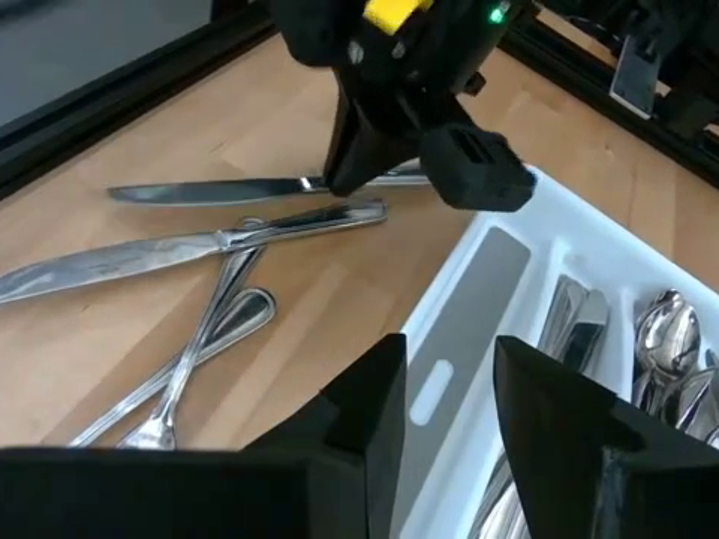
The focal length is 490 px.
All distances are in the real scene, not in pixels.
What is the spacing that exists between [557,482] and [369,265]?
0.756ft

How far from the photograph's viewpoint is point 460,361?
10.74 inches

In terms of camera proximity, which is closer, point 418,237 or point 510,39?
point 418,237

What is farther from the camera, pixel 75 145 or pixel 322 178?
pixel 322 178

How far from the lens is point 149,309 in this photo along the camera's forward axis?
240 mm

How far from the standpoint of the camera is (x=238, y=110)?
0.337 m

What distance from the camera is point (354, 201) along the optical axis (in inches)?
12.57

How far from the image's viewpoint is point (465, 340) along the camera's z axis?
28.2 cm

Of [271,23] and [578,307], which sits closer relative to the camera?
[578,307]

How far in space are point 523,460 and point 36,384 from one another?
0.672 feet

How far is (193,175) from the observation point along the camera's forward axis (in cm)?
29.4

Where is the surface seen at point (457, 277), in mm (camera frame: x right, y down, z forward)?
(63, 5, 305)

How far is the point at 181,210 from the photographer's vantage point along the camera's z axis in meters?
0.278

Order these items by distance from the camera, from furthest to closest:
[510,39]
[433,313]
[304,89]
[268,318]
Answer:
[510,39], [304,89], [433,313], [268,318]

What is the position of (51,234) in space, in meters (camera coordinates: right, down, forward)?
(-0.150, -0.017, 0.247)

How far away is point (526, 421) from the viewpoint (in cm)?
8.2

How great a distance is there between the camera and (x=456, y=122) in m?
0.214

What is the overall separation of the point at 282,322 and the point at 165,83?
0.574ft

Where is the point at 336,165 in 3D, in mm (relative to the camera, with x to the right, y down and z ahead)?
(-14, -63, 298)

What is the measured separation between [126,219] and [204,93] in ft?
0.385

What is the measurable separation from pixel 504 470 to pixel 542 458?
0.178 meters

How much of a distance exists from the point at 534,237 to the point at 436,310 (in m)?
0.109

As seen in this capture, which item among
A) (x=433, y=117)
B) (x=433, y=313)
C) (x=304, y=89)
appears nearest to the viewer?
(x=433, y=117)
